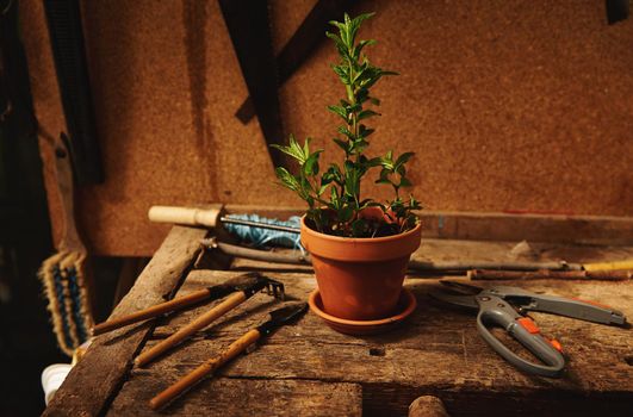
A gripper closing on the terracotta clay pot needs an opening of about 4 inches.
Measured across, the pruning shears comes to 3 inches.
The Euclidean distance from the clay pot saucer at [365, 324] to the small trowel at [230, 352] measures 5 inches.
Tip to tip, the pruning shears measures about 8 inches.
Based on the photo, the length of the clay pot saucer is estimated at 4 inches.
